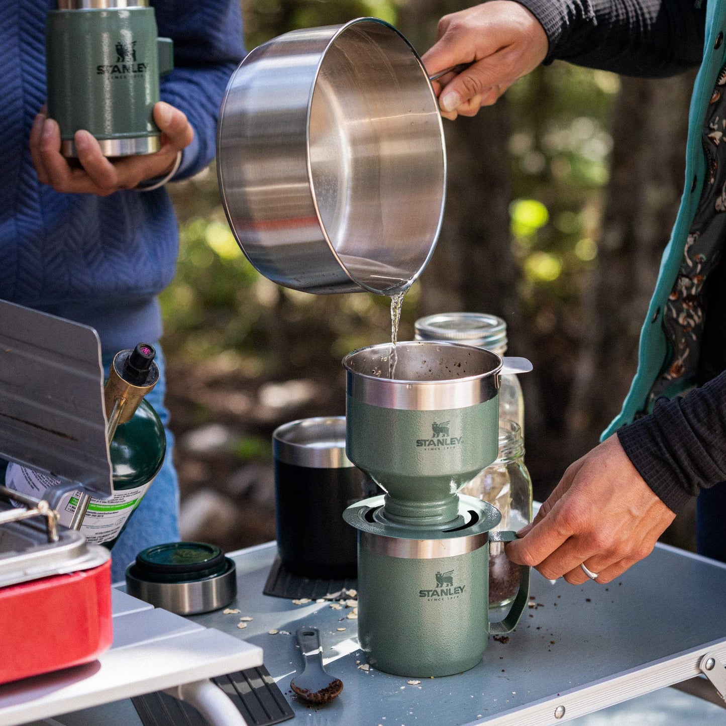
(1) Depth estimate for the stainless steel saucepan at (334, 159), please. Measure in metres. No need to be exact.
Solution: It's 1.09 metres away.
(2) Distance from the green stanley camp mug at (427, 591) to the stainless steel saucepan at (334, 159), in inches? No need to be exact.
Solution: roughly 13 inches
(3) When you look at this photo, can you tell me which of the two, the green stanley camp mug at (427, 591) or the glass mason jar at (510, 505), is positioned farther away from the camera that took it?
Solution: The glass mason jar is further.
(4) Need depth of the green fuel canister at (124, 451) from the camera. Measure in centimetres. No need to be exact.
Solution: Close to 102 centimetres.
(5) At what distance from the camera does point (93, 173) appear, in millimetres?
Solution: I'd say 1106 millimetres.
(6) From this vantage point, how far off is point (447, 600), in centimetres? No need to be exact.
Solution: 95 centimetres from the camera.
